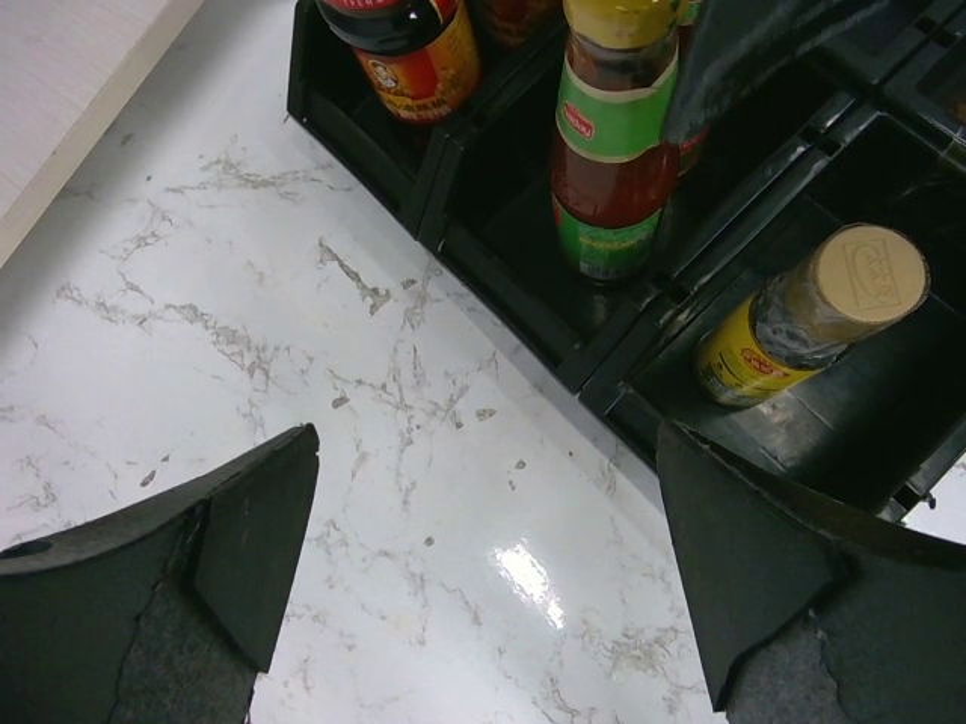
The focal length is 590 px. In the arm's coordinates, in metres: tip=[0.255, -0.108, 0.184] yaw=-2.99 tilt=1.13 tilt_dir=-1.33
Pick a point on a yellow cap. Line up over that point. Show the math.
Yellow cap: pixel (619, 23)
Going straight down, the gripper lands at: (552, 474)
Offset right in the image ≈ 0.039 m
Offset up in the image ≈ 0.102 m
Image right, in the arm's axes = (cos(yaw), sin(yaw)) = (cos(-2.99), sin(-2.99)) = (-0.989, -0.151)
Image up, in the arm's axes = (-sin(yaw), cos(yaw)) = (0.151, -0.989)
Move = offset right × image right + offset up × image up = 0.039 × (-0.989, -0.151) + 0.102 × (0.151, -0.989) = (-0.023, -0.107) m
New position = tip + move = (0.255, -0.108) + (-0.023, -0.107) = (0.232, -0.215) m
Distance to move = √((-0.023)² + (-0.107)²) = 0.109 m
Lined up to begin with (within 0.02 m)? 0.109 ≥ 0.02, so no
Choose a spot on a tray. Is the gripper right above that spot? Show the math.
Tray: pixel (870, 430)
Going straight down, the gripper lands at: (552, 474)
Offset right in the image ≈ 0.156 m
Offset up in the image ≈ 0.018 m
Image right, in the arm's axes = (cos(yaw), sin(yaw)) = (cos(-2.99), sin(-2.99)) = (-0.989, -0.151)
Image up, in the arm's axes = (-sin(yaw), cos(yaw)) = (0.151, -0.989)
Move = offset right × image right + offset up × image up = 0.156 × (-0.989, -0.151) + 0.018 × (0.151, -0.989) = (-0.152, -0.041) m
New position = tip + move = (0.255, -0.108) + (-0.152, -0.041) = (0.103, -0.149) m
Distance to move = √((-0.152)² + (-0.041)²) = 0.157 m
Lined up (within 0.02 m)? 0.157 ≥ 0.02, so no
